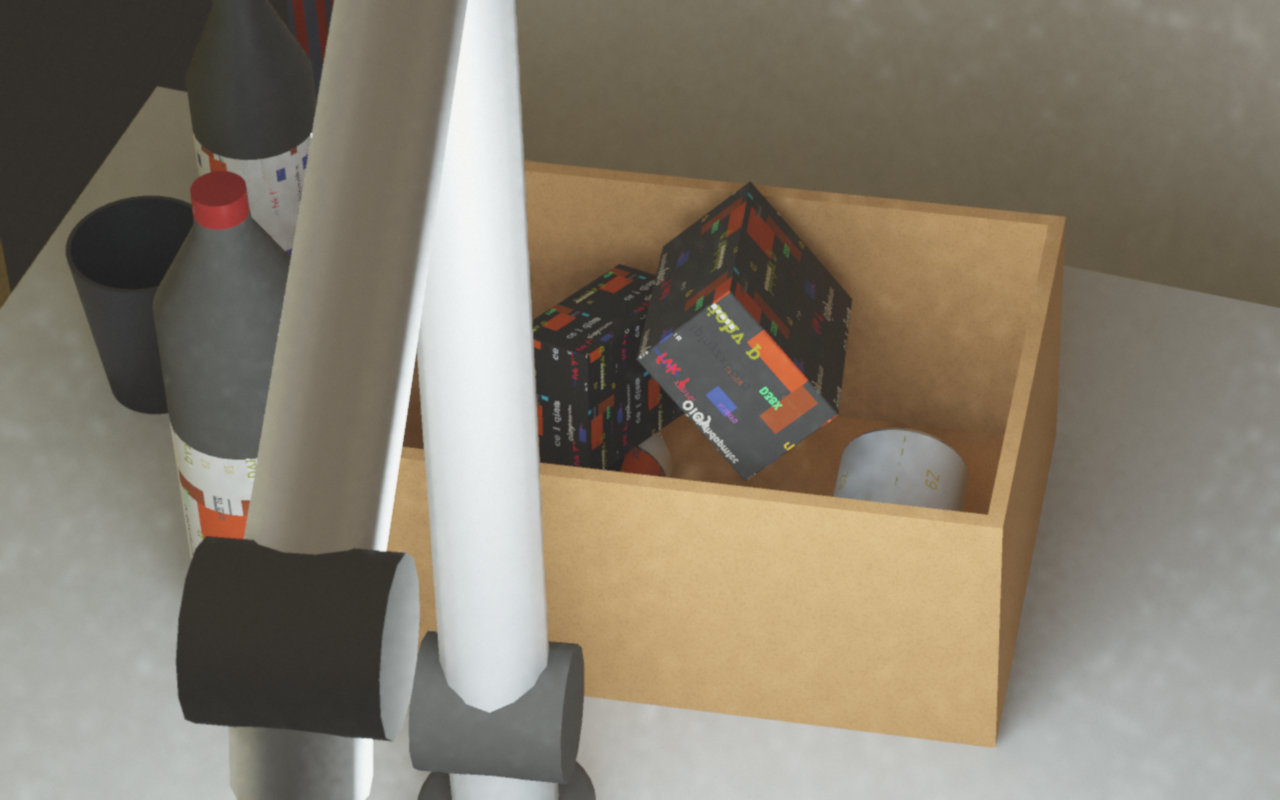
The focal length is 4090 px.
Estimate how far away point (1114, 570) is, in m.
2.369
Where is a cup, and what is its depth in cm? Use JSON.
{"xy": [125, 288], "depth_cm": 251.0}
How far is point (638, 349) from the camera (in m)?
2.328
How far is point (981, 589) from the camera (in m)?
2.189
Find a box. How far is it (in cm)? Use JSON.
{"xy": [597, 374], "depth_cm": 229.9}
